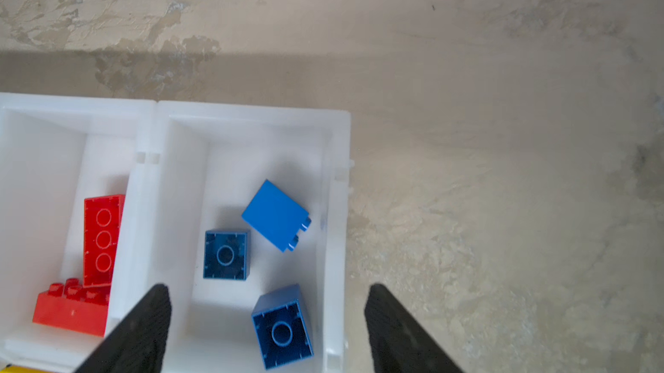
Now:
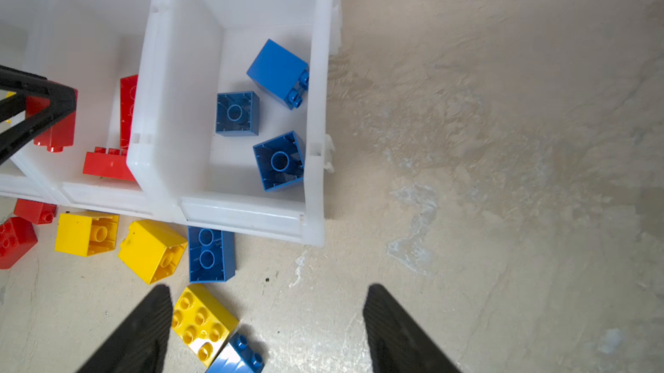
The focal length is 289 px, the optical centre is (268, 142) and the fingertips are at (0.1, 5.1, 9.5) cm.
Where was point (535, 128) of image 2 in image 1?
[521, 284]
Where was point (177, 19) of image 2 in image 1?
[166, 171]
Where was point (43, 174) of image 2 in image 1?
out of view
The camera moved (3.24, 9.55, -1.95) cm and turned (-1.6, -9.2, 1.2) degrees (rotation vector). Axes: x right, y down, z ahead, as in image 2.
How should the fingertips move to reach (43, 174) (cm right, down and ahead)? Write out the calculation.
Same point in image 1: out of view, so can't triangulate
Estimated depth ~ 24.8 cm
Right of the camera = (x - centre x) * depth / focal length = (43 - 268) * 24.8 / 289 = -19.3 cm
Down from the camera = (y - centre y) * depth / focal length = (174 - 142) * 24.8 / 289 = 2.7 cm
From the fingertips = (right, down, depth) - fingertips = (-19.3, 2.7, 24.8) - (0.1, 5.1, 9.5) = (-19.4, -2.4, 15.3) cm
Would closing now pinch that exact spot? no
